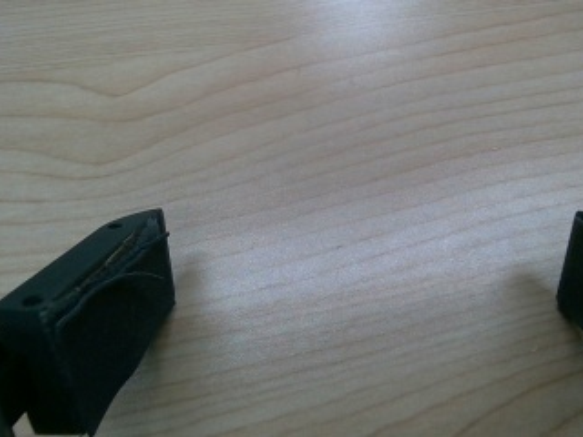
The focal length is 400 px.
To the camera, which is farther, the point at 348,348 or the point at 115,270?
the point at 348,348

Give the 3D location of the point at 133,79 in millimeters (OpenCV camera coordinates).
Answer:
(-49, -44, 129)

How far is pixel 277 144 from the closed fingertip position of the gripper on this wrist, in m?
0.033

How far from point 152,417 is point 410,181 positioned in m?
0.085

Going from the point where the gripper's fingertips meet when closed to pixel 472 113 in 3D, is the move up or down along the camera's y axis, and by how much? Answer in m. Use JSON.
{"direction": "up", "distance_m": 0.033}

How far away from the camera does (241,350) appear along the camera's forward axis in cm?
9.3

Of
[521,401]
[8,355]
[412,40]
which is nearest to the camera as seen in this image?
[8,355]

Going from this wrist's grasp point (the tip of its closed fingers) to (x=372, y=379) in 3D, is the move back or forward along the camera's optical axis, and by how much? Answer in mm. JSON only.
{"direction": "back", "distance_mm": 23}

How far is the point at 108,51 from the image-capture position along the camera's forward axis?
0.135 meters

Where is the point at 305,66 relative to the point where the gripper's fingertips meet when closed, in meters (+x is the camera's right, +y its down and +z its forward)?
(-0.015, -0.051, 0.016)

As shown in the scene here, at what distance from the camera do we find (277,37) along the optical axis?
13.2 centimetres

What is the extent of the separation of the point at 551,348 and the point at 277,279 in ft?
0.217

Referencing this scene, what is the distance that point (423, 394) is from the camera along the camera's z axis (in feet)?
0.279

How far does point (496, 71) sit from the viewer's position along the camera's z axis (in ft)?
0.392

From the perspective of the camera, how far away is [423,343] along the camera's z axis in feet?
0.293

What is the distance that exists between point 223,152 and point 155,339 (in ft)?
0.173

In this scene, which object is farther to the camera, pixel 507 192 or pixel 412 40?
pixel 412 40

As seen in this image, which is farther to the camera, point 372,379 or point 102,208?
point 102,208

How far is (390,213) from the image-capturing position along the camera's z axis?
0.338 ft

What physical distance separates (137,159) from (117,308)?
59 mm

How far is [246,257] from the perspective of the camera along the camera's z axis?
0.333ft

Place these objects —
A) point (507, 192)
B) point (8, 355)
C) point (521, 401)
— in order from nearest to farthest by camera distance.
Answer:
point (8, 355) < point (521, 401) < point (507, 192)

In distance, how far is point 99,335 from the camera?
0.066 m

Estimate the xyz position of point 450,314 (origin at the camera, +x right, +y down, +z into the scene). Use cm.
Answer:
(3.8, 2.3, 9.1)

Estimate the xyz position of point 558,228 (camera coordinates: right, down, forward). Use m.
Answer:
(0.070, 0.003, 0.097)

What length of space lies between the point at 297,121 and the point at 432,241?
52 millimetres

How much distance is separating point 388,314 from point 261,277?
0.106 feet
